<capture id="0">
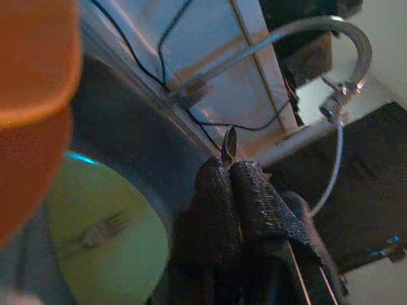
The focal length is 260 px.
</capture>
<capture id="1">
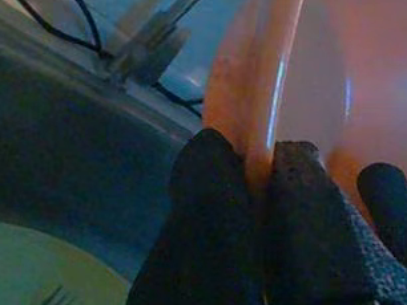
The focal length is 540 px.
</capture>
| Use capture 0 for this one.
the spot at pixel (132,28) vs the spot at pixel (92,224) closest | spot at pixel (92,224) |
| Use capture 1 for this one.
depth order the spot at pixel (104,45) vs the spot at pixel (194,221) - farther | spot at pixel (104,45) |
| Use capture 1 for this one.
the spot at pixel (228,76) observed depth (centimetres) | 11.0 |
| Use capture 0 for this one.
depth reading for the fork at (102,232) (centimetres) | 33.9 |
